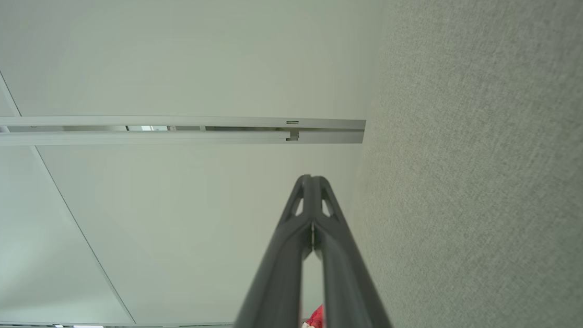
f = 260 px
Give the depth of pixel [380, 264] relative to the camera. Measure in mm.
344 millimeters.
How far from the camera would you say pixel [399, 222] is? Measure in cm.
28.4 centimeters.
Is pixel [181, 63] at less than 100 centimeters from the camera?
Yes.
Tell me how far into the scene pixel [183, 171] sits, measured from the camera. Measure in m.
0.708 meters.
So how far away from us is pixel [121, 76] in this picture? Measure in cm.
58.1 centimeters.
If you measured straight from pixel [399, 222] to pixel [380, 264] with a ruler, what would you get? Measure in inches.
3.6 inches.
